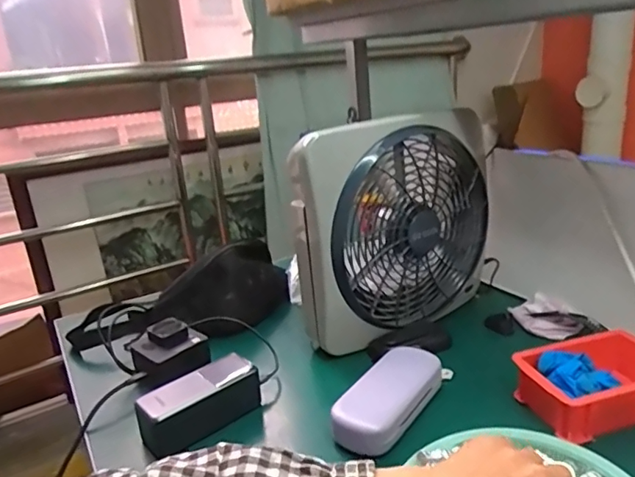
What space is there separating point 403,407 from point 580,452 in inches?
6.65

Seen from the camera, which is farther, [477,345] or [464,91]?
[464,91]

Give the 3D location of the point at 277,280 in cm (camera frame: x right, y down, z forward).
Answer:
(-6.7, 7.1, 87.1)

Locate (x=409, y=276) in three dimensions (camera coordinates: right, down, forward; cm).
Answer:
(12.8, 5.3, 72.3)

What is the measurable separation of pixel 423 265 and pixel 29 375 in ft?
5.262

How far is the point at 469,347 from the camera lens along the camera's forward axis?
70.0cm

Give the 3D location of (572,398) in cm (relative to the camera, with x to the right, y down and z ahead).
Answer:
(24.5, 15.4, 50.0)

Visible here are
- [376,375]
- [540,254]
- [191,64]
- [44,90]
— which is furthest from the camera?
[191,64]

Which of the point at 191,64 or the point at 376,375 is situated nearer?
the point at 376,375

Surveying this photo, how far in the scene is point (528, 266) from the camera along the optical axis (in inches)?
30.89

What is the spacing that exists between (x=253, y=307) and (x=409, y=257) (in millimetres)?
282

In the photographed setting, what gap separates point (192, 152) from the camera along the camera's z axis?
1.979 metres

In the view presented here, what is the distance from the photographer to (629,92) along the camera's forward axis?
231.2cm

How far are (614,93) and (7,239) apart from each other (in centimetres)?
248.9

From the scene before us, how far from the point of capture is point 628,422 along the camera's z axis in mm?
524

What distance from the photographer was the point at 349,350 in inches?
27.64

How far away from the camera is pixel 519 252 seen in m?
0.794

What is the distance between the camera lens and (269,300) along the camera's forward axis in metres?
0.851

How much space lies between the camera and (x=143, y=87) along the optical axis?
1.758 metres

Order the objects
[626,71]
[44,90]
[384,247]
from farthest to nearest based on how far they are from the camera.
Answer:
[626,71], [44,90], [384,247]

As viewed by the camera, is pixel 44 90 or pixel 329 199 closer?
pixel 329 199

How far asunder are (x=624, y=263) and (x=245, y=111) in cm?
150.9

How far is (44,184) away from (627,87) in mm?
2414
